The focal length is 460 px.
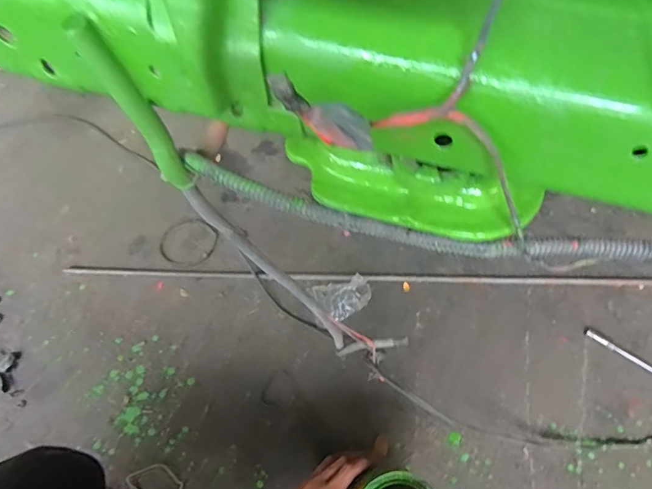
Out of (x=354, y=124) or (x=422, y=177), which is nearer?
(x=354, y=124)

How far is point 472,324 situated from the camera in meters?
0.742

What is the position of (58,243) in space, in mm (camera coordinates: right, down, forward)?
(-484, 6, 893)

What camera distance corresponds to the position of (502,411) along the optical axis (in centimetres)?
65.6

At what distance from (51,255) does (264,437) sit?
52.8 cm

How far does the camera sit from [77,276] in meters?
0.841

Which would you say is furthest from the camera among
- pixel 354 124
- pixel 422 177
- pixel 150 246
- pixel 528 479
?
pixel 150 246

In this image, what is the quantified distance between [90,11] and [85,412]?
659mm

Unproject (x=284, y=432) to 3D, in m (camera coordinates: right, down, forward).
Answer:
(-0.060, 0.281, 0.658)

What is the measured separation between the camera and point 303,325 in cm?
75.1

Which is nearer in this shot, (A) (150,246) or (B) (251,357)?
(B) (251,357)

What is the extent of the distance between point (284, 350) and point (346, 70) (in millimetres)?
597

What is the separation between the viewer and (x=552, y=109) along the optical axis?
173 mm

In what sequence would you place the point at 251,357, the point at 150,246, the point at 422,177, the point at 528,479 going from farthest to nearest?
the point at 150,246
the point at 251,357
the point at 528,479
the point at 422,177

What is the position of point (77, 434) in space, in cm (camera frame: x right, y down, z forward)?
(-36.1, 28.2, 67.9)

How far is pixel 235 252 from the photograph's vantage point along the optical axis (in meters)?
0.836

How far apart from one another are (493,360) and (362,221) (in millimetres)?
563

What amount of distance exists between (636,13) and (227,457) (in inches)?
26.18

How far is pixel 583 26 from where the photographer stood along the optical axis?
0.180 m

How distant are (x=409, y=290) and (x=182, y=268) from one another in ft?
1.319

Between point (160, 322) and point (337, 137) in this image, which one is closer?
point (337, 137)

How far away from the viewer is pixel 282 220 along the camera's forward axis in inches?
34.36

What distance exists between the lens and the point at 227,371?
0.720 m
